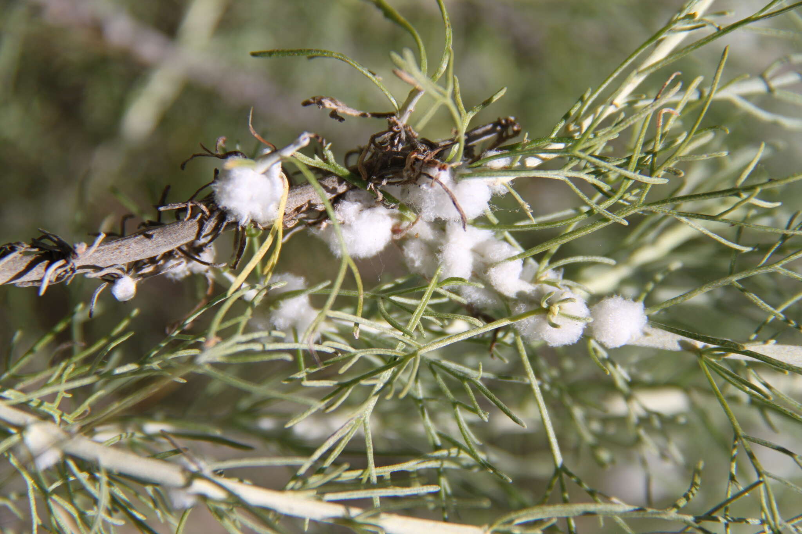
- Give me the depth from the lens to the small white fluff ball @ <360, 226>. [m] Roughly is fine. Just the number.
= 0.07
